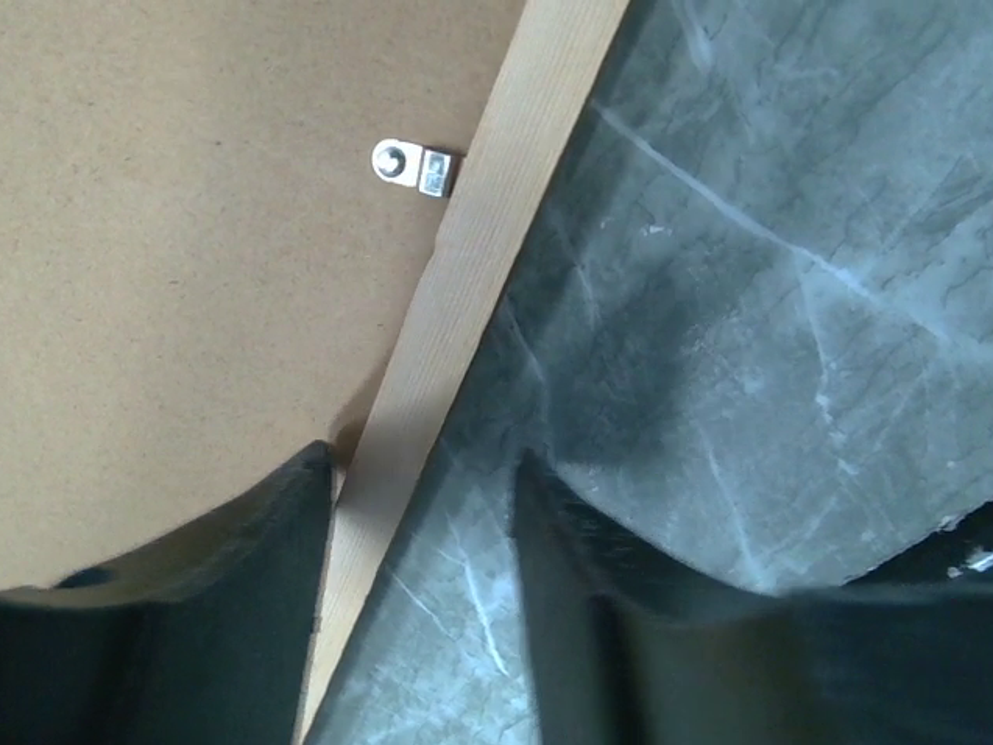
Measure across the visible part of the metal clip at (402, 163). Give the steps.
Physical size: about 1.6 cm
Edge pixels: (371, 155), (451, 178)
Size in pixels = sqrt((451 - 371)^2 + (178 - 155)^2) = 83 px
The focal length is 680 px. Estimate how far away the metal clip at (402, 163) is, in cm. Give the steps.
Distance from the camera = focal length * physical size / size in pixels = 680 * 1.6 / 83 = 13.1 cm
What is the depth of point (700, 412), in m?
0.142
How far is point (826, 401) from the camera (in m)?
0.136
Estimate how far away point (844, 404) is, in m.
0.135
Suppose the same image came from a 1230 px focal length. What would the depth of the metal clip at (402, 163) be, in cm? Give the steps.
Distance from the camera = focal length * physical size / size in pixels = 1230 * 1.6 / 83 = 23.7 cm
